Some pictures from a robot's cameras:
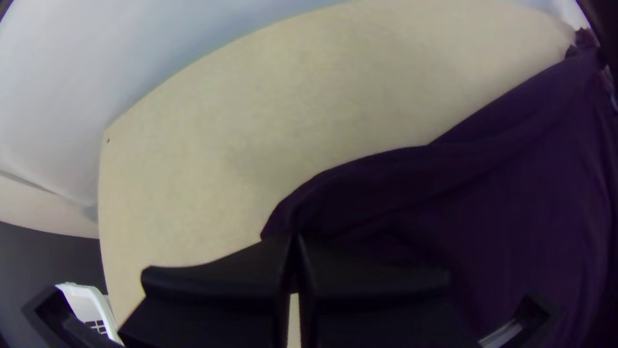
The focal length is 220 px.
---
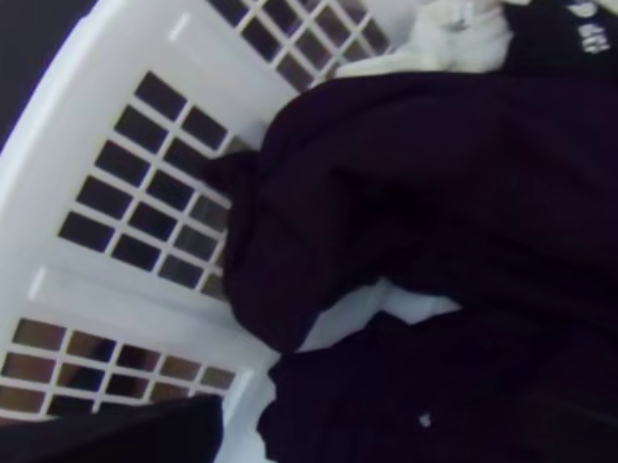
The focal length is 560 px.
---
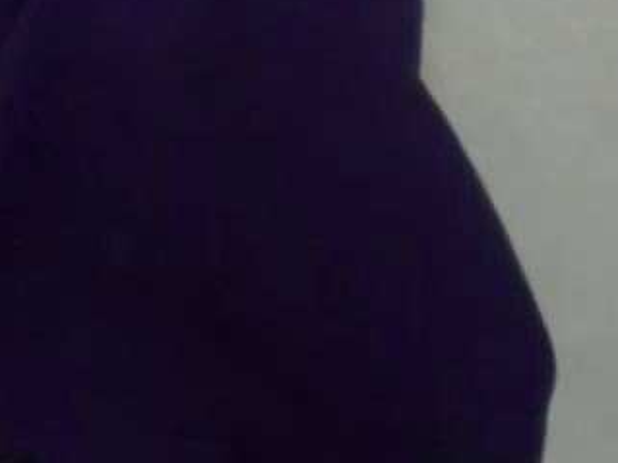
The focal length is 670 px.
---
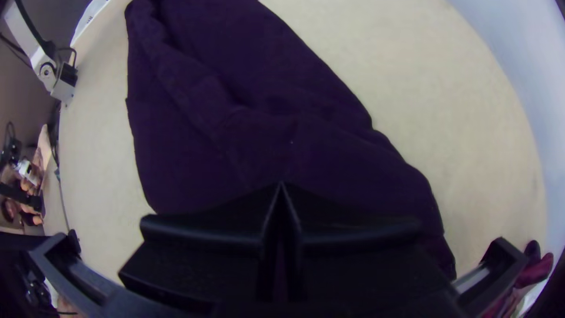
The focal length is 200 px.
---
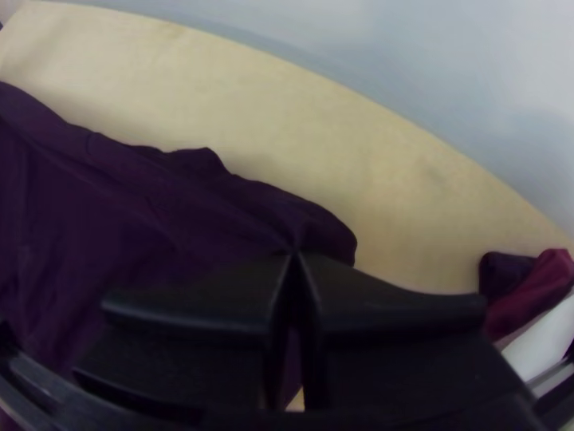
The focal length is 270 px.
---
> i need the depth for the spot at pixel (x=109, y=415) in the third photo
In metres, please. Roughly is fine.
Around 0.19 m
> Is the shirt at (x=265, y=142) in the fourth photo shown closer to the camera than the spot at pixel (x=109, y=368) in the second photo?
Yes
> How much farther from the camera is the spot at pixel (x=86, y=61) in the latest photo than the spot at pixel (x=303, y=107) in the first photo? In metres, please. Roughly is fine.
0.05 m
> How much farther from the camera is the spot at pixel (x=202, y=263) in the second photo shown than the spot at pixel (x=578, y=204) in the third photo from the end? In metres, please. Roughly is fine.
0.08 m
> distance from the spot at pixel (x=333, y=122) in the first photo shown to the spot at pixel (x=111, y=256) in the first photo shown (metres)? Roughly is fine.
Around 0.29 m
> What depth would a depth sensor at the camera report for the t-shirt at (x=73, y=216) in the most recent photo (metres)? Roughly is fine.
Around 0.17 m
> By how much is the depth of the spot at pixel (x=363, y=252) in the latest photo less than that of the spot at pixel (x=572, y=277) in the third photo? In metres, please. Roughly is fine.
0.09 m
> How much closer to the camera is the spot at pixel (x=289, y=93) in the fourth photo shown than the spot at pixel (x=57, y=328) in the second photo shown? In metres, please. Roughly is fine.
0.15 m
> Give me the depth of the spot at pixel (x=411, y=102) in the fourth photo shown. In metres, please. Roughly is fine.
Around 0.15 m
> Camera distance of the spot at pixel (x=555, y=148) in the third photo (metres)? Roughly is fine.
Around 0.29 m
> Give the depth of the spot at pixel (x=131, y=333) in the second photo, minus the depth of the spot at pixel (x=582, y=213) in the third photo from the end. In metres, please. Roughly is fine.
0.05 m
